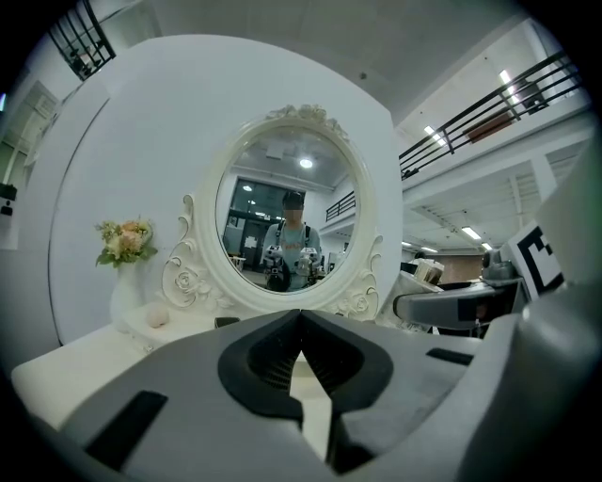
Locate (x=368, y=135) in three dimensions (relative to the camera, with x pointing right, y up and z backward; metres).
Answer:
(0.305, 0.478, -0.517)

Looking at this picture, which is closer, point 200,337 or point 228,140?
point 200,337

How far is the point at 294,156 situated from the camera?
0.448 metres

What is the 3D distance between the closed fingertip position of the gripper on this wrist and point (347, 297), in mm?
342

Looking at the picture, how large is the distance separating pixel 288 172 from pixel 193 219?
32.1 centimetres

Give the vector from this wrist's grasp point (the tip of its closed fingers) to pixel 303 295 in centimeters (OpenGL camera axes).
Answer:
(0.0, -9.6, -26.9)

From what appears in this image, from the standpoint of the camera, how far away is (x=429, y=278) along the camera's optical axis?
12.9 cm

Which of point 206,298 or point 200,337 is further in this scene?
point 206,298

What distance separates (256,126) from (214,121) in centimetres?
16.4

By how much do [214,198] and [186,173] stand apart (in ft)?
0.427

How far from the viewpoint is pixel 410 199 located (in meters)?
2.410

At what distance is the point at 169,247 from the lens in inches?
12.37

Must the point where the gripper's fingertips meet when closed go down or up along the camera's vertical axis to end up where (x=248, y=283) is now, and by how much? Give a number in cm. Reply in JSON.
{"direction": "down", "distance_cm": 6.2}

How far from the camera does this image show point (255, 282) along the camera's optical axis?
0.384 m

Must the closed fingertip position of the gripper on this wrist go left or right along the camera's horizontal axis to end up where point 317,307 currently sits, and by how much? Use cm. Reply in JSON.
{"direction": "right", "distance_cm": 3.9}

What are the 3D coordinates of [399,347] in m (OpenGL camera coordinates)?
(0.047, -0.051, -0.051)

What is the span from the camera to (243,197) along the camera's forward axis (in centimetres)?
40.3

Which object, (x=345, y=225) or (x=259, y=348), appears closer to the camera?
(x=259, y=348)

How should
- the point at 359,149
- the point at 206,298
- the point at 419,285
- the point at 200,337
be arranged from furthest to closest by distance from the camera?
the point at 359,149 > the point at 206,298 > the point at 419,285 > the point at 200,337

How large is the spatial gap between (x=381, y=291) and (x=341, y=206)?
0.332 metres

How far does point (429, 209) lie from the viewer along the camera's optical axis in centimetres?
278.9

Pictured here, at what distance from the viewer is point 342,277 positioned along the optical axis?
1.304 ft

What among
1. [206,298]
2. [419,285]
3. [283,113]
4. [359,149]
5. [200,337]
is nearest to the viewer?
[200,337]

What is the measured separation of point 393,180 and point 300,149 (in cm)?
42.3

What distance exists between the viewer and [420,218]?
3.028m

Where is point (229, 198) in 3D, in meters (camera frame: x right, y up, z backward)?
(-0.208, 0.127, -0.387)

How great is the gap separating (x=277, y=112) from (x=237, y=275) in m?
0.539
